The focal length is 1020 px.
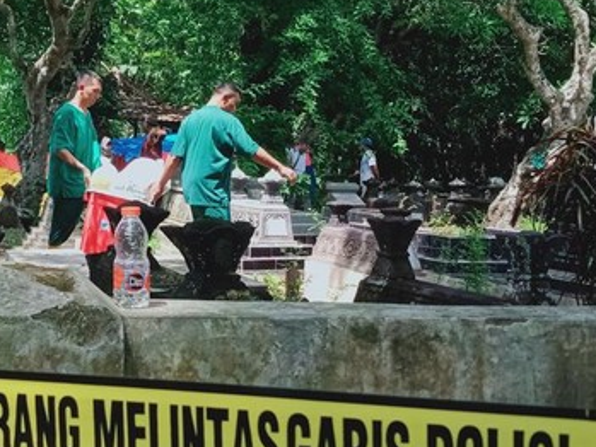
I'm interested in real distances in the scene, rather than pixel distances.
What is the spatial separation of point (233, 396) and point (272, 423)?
0.12 metres

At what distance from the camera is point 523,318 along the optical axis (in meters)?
3.48

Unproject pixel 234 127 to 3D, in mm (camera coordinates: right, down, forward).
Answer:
(-400, -609, 6449)

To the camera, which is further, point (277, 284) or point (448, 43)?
point (448, 43)

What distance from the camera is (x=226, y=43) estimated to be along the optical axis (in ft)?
64.8

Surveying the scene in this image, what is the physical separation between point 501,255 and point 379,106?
10523 mm

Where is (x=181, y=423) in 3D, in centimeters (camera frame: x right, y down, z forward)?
(-31, 53, 268)

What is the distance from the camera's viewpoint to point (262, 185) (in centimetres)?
1418

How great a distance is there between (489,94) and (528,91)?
0.92 m

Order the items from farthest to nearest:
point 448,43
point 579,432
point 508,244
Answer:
point 448,43
point 508,244
point 579,432

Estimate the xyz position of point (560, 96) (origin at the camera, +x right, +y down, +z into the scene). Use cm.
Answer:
(430, -208, 1696)

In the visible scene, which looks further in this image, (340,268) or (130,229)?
(340,268)

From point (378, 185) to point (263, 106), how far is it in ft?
9.55

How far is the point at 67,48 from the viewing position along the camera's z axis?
58.2 feet

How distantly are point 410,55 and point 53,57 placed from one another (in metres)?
9.91

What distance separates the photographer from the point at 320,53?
1971cm

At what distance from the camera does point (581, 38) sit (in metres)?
16.8

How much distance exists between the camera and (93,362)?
3.19 metres

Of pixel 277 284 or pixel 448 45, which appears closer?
pixel 277 284

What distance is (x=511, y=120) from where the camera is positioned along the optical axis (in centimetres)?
2617

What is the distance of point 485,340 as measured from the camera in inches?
135

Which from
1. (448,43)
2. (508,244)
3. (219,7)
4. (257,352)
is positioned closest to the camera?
(257,352)

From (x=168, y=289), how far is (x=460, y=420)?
12.3 ft
